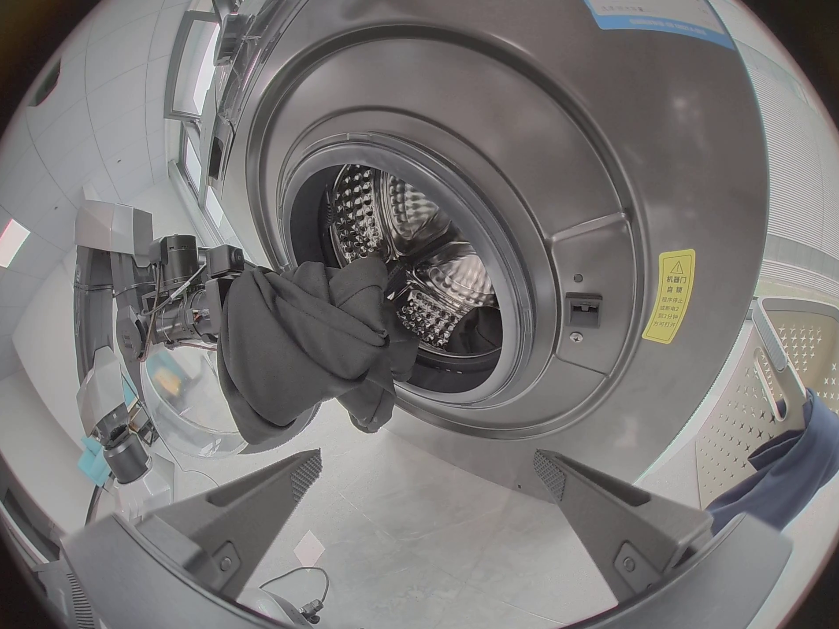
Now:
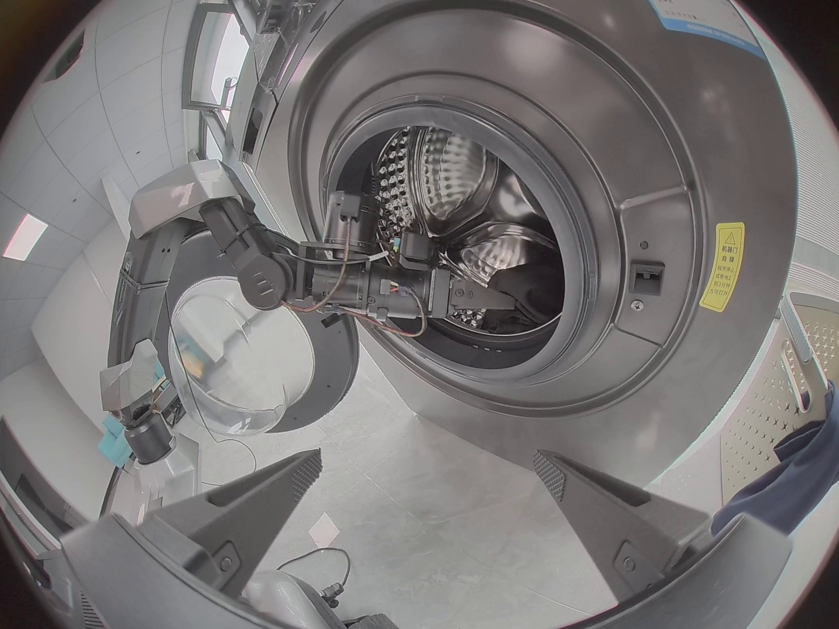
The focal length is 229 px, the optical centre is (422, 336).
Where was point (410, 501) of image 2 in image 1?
[384, 519]
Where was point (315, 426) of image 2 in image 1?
[290, 445]
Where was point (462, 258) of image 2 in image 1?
[430, 277]
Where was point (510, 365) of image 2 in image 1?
[464, 390]
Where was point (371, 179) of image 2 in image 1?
[327, 207]
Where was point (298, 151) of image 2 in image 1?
[255, 181]
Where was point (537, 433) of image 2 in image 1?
[499, 452]
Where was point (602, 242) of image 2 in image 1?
[534, 276]
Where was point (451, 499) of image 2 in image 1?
[425, 516]
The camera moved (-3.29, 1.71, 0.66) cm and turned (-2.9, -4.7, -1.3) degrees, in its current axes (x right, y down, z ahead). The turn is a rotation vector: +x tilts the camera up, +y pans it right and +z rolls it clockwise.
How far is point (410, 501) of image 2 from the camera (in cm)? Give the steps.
Same point in image 1: (384, 519)
Lens distortion: too large to triangulate
Estimated depth ≈ 47.8 cm
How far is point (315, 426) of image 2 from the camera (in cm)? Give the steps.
Same point in image 1: (290, 445)
Lens distortion: too large to triangulate
Estimated depth ≈ 80.6 cm
